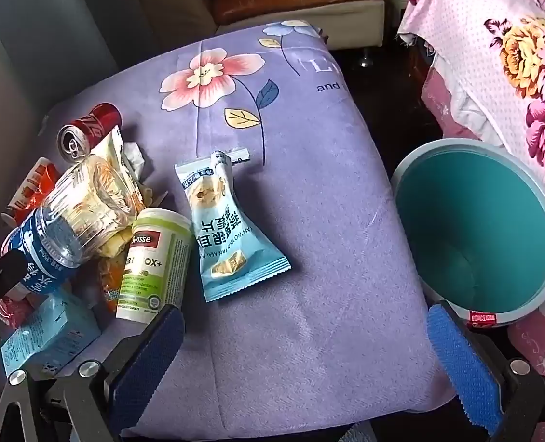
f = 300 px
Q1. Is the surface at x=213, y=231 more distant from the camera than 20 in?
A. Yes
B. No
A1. B

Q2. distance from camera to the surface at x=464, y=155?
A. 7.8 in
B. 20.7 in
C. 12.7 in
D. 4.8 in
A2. C

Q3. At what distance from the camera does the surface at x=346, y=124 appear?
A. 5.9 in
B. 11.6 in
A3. B

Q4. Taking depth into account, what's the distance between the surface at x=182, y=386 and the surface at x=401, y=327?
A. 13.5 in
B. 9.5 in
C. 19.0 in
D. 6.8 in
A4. D

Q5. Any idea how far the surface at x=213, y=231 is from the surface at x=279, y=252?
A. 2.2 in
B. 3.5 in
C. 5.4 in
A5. A

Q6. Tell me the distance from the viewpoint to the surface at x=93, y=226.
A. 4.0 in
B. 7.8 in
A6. B

